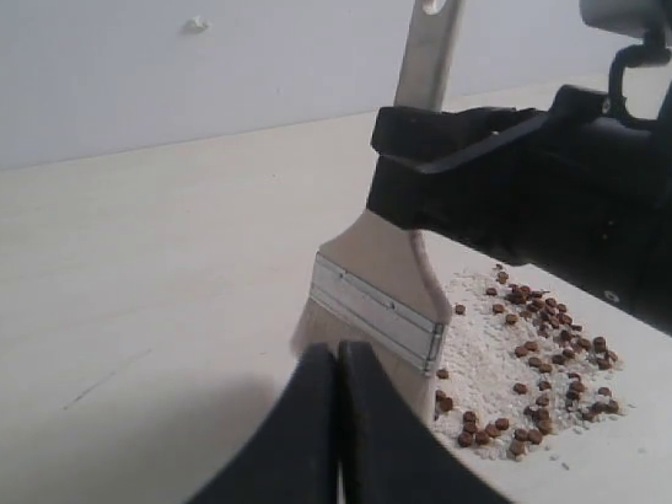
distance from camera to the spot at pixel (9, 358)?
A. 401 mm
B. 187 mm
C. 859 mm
A.

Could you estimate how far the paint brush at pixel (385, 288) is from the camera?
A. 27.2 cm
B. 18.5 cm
A.

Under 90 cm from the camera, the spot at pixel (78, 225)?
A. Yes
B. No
A.

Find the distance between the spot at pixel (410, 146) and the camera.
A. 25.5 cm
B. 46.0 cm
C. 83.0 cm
A.

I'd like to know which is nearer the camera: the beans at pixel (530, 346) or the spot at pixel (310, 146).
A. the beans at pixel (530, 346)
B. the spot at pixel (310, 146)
A.

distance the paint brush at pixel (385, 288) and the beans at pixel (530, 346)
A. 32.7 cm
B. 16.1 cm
B.

